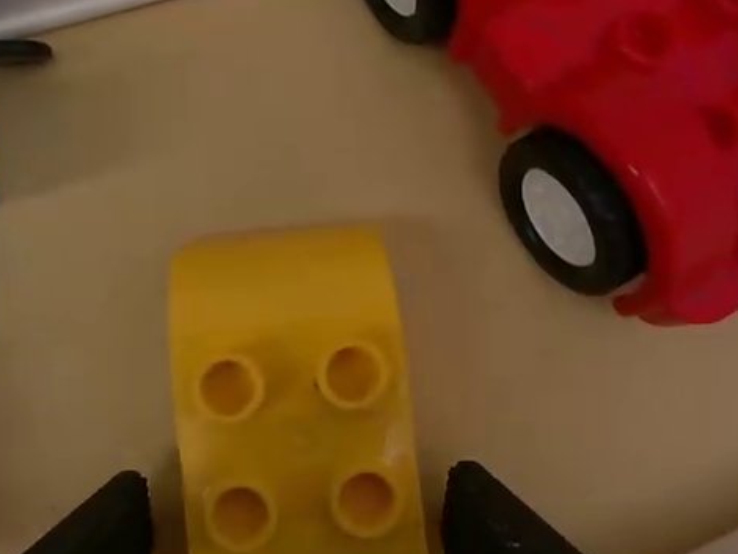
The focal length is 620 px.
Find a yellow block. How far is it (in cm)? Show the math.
Position in the image: (300, 446)
Endpoints: (178, 447), (413, 422)
Span in the image = √((413 − 178)² + (447 − 422)²) = 236 px
Real span ≈ 3.1 cm
Depth = focal length × real span / span in the image = 620 × 3.1 / 236 = 8.1 cm
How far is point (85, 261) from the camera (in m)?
0.106
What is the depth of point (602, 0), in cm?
8.5
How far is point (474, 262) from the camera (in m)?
0.107
